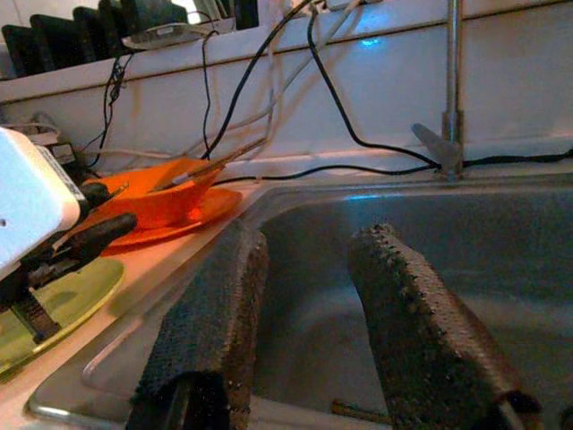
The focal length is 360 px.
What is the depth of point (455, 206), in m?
0.452
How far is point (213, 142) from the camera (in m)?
0.565
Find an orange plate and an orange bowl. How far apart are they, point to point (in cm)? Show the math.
Orange plate: pixel (219, 201), depth ≈ 50.1 cm
Orange bowl: pixel (158, 210), depth ≈ 42.8 cm
Gap across the image ≈ 6.2 cm
Depth gap = 50.1 − 42.8 = 7.3 cm
Straight-line distance = √(gap across the image² + depth gap²) = √(6.2² + 7.3²) = 9.6 cm
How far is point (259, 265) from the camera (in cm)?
8.5
